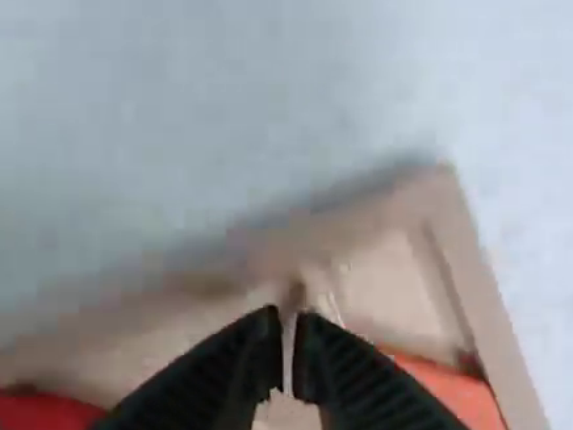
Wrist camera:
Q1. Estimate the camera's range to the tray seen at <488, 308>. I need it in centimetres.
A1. 13.7 centimetres from the camera.

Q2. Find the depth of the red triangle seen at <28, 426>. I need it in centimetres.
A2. Approximately 13.2 centimetres.

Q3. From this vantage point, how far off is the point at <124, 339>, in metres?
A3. Roughly 0.133 metres.

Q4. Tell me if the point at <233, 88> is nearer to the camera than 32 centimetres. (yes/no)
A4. Yes.

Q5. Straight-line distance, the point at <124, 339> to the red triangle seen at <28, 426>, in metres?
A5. Roughly 0.028 metres in a straight line.

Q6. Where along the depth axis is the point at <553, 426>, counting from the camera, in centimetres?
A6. It's about 14.0 centimetres away.

